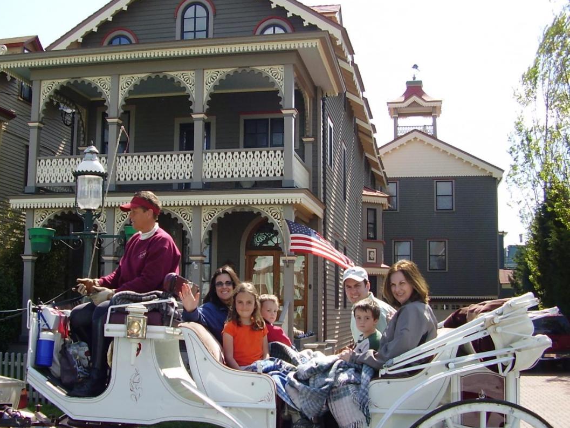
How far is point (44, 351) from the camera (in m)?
5.078
